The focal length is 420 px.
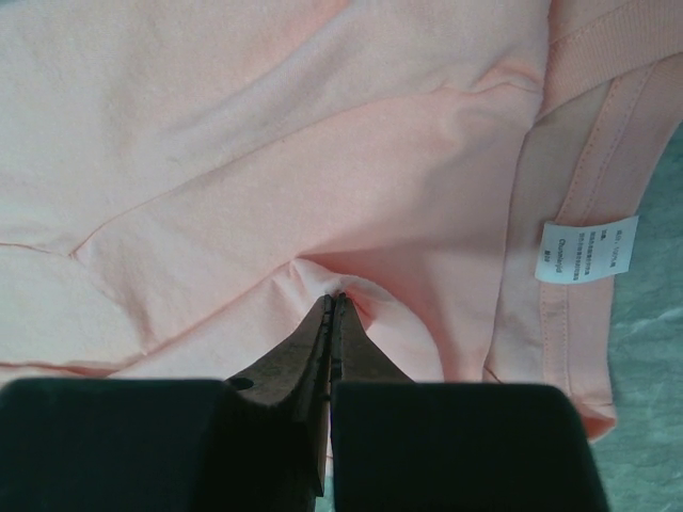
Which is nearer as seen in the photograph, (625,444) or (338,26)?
(338,26)

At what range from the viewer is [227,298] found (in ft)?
0.715

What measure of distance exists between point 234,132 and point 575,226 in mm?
143

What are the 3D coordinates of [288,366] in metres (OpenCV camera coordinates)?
(-0.012, 0.023, 0.084)

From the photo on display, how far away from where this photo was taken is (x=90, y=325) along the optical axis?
0.249 metres

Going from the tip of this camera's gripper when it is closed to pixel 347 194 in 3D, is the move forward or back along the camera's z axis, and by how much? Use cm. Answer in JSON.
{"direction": "forward", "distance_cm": 2.9}

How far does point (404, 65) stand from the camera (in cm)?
14.9

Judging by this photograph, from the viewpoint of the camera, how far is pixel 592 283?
0.569ft

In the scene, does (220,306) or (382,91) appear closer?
(382,91)

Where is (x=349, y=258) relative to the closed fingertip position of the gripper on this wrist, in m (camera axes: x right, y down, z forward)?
(0.005, -0.016, 0.042)

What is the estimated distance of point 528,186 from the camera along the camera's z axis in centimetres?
16.1

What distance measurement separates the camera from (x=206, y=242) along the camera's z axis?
0.672 feet

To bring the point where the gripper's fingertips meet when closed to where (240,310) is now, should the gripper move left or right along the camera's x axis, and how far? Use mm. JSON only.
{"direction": "left", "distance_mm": 52}

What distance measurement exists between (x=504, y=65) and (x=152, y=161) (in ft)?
0.500

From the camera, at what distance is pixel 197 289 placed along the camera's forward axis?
0.219 metres

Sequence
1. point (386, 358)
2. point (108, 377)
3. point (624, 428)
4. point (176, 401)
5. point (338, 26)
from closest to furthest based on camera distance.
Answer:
point (176, 401)
point (386, 358)
point (338, 26)
point (624, 428)
point (108, 377)

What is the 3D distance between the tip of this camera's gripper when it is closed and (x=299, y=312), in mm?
61

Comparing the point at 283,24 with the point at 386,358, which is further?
the point at 283,24

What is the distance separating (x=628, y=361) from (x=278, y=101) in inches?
7.44

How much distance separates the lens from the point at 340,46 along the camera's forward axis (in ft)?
0.496

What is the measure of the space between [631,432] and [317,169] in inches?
7.77

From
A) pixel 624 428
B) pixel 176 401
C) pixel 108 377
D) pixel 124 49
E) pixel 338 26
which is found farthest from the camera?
pixel 108 377

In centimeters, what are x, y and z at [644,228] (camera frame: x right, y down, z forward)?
(11.3, -1.0, 16.0)

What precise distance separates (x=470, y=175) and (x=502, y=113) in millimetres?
25

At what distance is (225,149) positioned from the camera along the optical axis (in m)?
0.180

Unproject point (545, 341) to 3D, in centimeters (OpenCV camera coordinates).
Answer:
(8.9, 4.0, 19.0)

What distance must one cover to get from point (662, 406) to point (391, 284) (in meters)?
0.139
